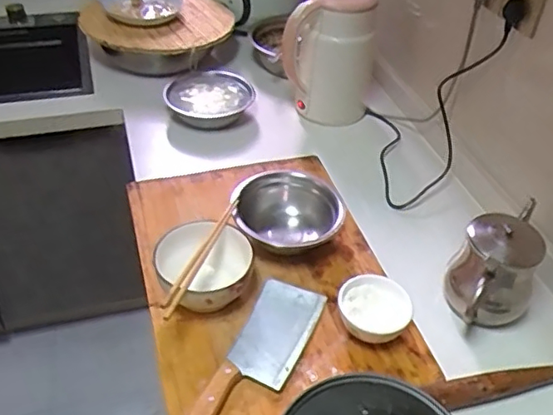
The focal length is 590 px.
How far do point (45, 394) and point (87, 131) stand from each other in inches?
31.37

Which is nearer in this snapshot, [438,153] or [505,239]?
[505,239]

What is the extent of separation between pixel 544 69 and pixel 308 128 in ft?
1.53

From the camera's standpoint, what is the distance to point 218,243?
0.86 meters

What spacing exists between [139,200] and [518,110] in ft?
2.26

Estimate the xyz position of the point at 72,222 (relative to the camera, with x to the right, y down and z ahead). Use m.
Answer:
(-0.489, 0.036, 1.413)

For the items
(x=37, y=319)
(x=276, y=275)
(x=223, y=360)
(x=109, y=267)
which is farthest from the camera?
(x=37, y=319)

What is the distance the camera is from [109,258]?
1.50 meters

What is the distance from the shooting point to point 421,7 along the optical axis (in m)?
1.47

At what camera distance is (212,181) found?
1041 mm

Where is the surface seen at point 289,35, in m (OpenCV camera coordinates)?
(0.025, -0.327, 1.108)

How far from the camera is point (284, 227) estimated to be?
97.0cm

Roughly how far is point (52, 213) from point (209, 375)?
812mm

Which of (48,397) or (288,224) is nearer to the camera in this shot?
(288,224)

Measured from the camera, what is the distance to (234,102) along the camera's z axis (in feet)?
3.88

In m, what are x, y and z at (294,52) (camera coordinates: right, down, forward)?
(0.036, -0.308, 1.163)

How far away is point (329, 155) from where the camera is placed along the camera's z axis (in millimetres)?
1169

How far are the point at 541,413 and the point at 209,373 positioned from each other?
436 millimetres

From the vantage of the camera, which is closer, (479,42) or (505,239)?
(505,239)

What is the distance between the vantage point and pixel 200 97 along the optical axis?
1.19 metres

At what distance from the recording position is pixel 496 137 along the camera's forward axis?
1076mm

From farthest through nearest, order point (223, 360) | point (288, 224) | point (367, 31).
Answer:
point (367, 31)
point (288, 224)
point (223, 360)

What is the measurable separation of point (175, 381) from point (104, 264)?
0.83 m
